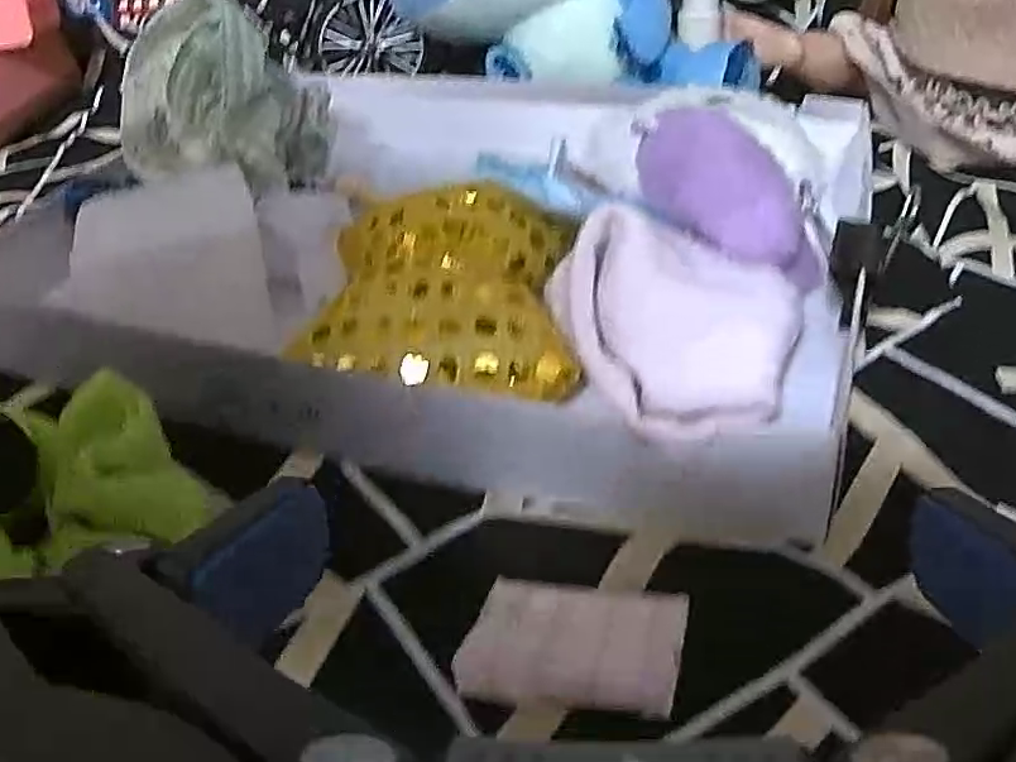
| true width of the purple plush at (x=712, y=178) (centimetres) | 3 |
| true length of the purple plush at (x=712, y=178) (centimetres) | 6 |
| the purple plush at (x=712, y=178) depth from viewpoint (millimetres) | 270 |
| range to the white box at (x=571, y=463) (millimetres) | 218 |
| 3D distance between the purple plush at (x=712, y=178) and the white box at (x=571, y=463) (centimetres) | 10 |
